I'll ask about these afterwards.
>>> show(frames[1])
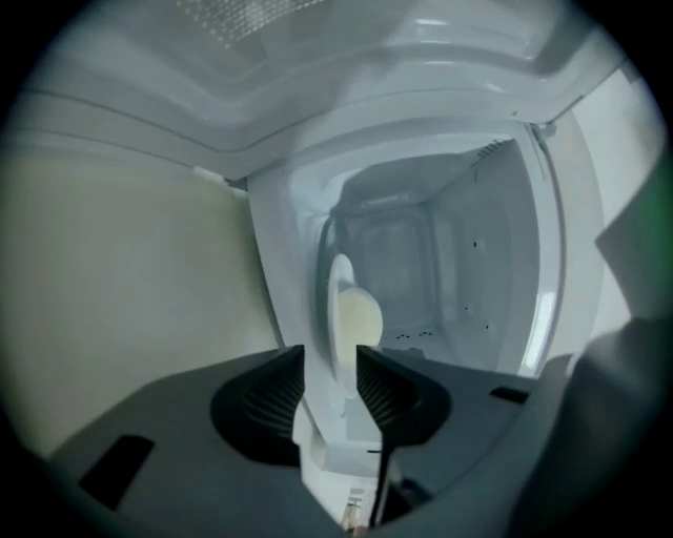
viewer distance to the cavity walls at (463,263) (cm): 21.9
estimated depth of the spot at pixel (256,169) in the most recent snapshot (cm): 8.5
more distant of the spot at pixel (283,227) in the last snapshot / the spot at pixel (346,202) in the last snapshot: spot at pixel (346,202) in the last snapshot
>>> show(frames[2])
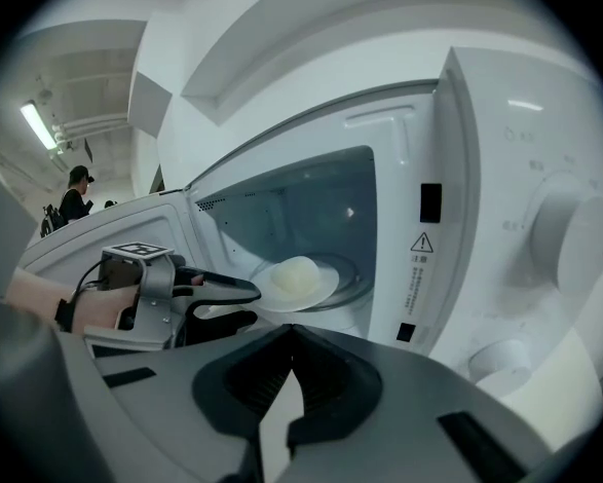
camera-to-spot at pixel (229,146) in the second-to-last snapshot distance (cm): 6.0
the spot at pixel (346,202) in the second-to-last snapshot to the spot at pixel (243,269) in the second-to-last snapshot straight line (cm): 19.2
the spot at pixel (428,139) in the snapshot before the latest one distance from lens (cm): 7.3
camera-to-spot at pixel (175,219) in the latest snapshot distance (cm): 21.5
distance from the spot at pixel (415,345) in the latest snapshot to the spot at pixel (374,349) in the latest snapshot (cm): 7.9
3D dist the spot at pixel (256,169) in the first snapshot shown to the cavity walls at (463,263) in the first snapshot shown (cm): 29.5
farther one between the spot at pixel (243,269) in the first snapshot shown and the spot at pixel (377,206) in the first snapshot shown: spot at pixel (377,206) in the first snapshot shown
